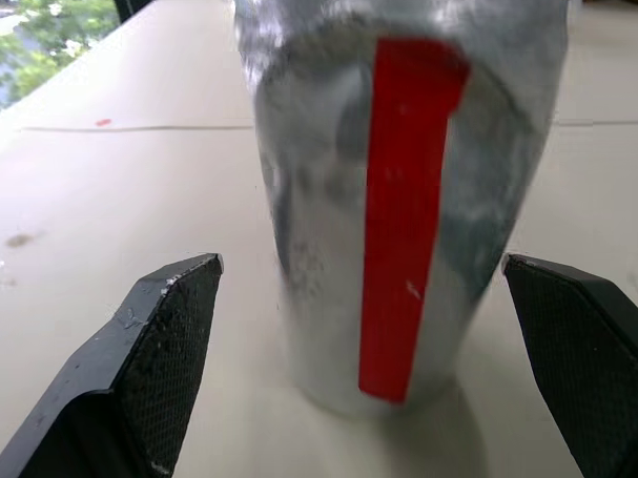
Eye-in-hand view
Input: Estimate the distance that separates the point at x=202, y=299 and the point at x=280, y=423. (Unit: inches)
Output: 1.7 inches
Input: Given the point at x=202, y=299 and the point at x=27, y=136, return the one closer to the camera.
Output: The point at x=202, y=299
Input: How much further from the lens than the point at x=439, y=146 is the point at x=39, y=215 (inches)?
Output: 4.4 inches
Input: How far is the point at x=39, y=215 located from the point at x=439, y=146 (inches)?
Output: 7.0 inches
